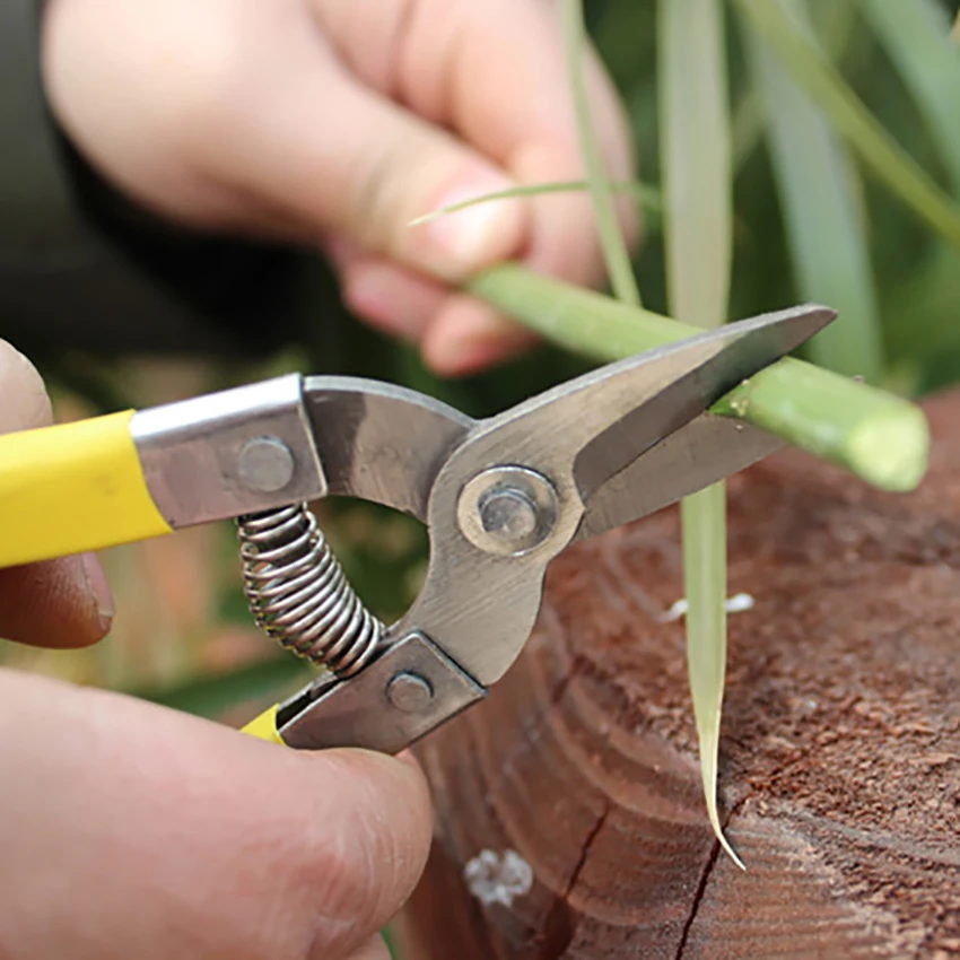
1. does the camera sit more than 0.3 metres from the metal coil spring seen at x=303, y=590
No
